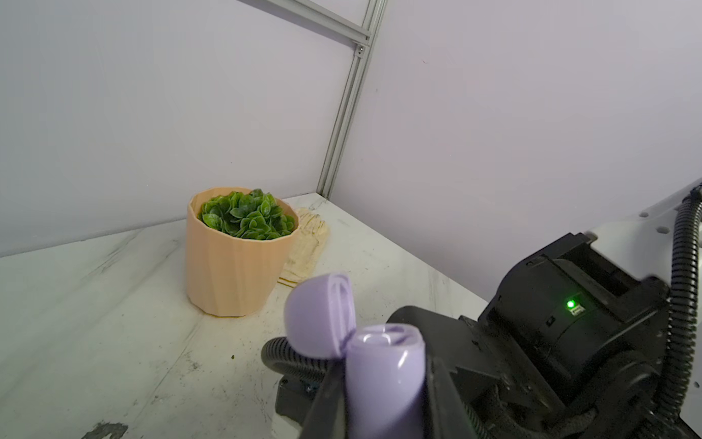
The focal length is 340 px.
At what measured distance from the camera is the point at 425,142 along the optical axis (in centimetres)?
78.7

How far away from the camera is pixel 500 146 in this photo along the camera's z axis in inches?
27.34

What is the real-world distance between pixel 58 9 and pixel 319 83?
455 millimetres

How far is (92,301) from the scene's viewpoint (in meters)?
0.446

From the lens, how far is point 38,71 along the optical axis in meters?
0.420

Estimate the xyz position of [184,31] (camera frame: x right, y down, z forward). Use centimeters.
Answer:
(-24.0, -25.7, 50.8)

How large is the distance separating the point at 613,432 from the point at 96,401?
410mm

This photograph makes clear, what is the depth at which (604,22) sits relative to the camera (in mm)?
548

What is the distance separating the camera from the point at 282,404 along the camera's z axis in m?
0.272

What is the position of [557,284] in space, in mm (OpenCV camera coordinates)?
(123, 36, 196)

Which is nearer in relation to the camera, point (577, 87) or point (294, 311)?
point (294, 311)

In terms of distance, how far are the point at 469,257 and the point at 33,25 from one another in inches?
30.84

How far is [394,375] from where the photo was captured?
3.28 inches

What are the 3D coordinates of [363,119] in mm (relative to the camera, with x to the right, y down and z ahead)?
(35, -242, 869)

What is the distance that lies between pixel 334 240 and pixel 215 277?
327mm

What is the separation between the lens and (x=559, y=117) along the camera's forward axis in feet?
2.035

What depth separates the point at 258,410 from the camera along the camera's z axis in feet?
1.278

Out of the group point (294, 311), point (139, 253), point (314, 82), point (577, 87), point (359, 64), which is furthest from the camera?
point (359, 64)

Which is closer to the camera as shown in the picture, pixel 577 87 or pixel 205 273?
pixel 205 273

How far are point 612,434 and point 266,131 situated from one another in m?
0.688

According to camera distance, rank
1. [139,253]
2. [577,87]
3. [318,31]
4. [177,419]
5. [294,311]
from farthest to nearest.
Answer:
[318,31] → [577,87] → [139,253] → [177,419] → [294,311]

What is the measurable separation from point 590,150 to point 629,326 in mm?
573

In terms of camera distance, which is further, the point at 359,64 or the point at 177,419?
the point at 359,64
